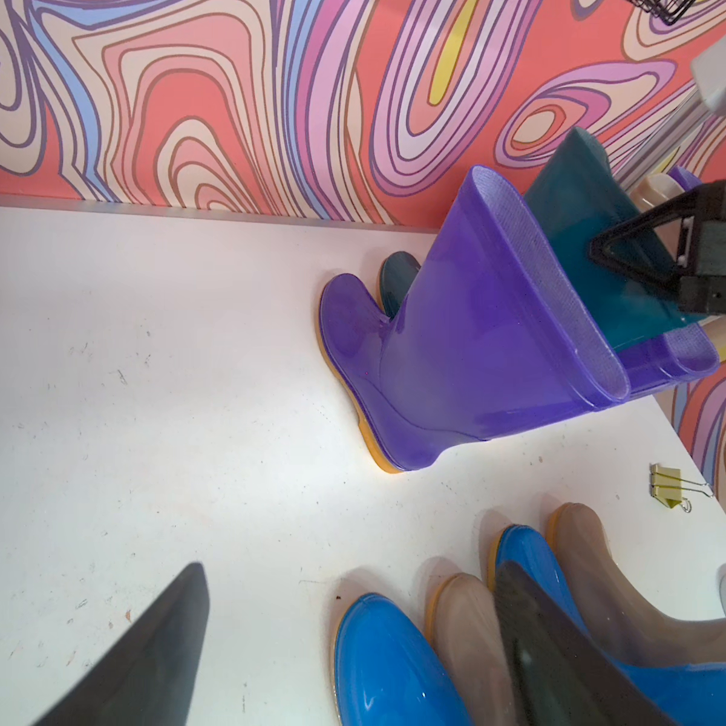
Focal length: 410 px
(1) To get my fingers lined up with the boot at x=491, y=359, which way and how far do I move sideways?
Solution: For the boot at x=491, y=359: 0.101 meters right.
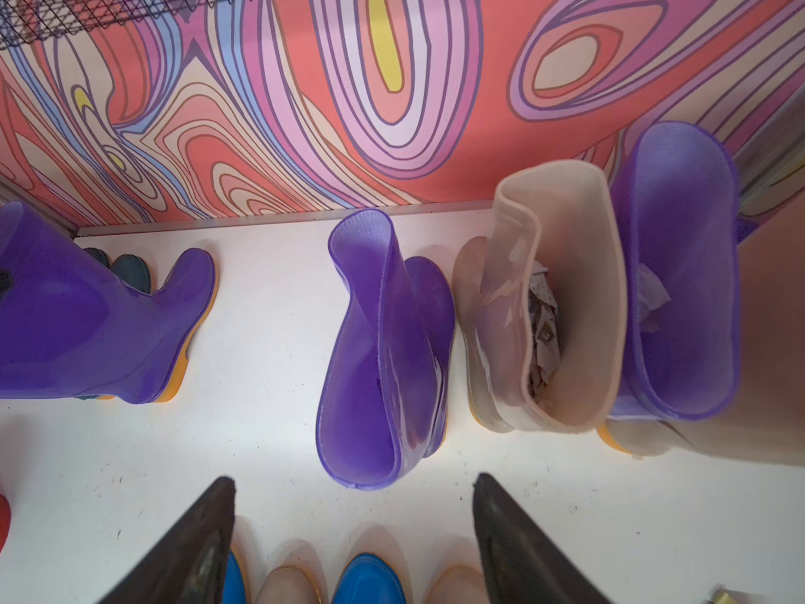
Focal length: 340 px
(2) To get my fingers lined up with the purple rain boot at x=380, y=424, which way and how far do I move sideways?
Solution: For the purple rain boot at x=380, y=424: 0.012 meters right.
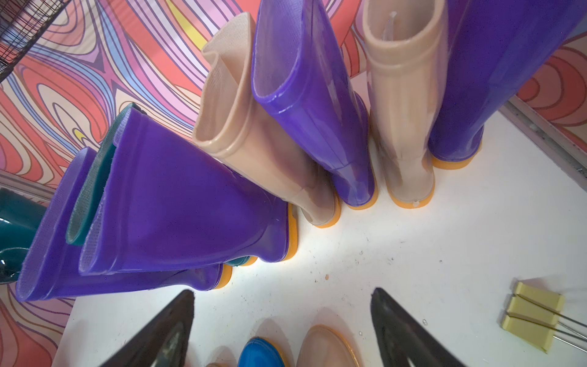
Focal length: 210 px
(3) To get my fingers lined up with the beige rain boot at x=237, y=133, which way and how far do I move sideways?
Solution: For the beige rain boot at x=237, y=133: 0.033 meters left.
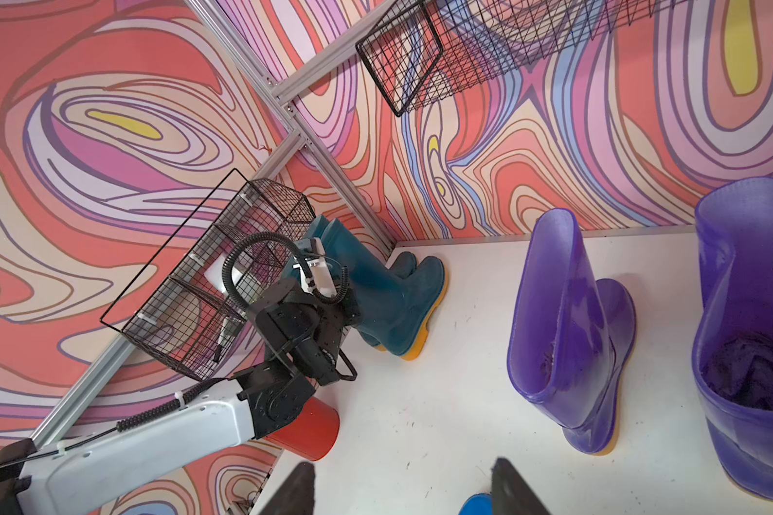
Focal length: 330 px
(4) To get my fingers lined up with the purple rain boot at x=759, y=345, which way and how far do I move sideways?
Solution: For the purple rain boot at x=759, y=345: 0.315 meters right.
